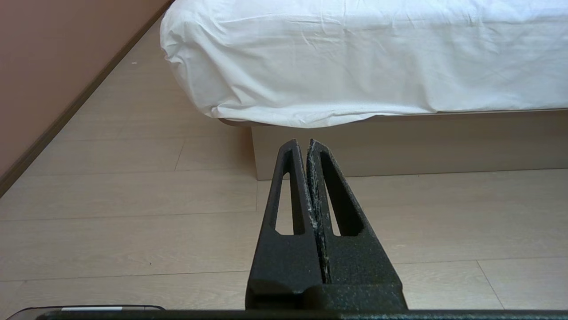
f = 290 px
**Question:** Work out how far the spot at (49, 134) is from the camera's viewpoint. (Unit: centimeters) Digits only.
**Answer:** 118.5

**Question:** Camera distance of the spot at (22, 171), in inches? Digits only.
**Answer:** 41.6

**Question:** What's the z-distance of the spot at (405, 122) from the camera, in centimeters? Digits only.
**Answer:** 85.7

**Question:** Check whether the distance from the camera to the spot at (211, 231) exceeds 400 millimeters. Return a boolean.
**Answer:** true

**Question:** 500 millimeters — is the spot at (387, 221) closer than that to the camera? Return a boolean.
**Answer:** false

